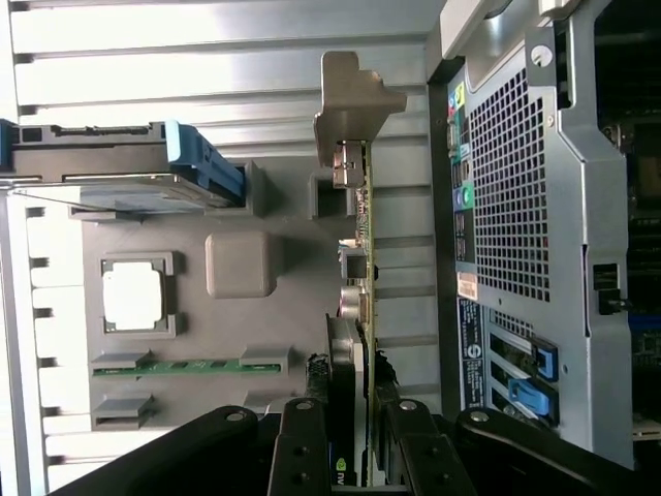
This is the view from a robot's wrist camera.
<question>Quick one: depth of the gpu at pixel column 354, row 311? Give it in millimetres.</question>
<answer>156 millimetres.</answer>
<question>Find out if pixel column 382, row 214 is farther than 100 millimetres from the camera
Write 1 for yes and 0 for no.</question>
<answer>1</answer>
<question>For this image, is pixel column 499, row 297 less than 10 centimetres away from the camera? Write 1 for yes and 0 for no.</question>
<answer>0</answer>
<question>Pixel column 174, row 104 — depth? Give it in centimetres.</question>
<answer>31.9 centimetres.</answer>
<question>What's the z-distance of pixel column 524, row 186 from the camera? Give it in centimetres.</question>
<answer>20.1 centimetres.</answer>
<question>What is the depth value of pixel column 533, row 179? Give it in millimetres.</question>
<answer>191 millimetres.</answer>
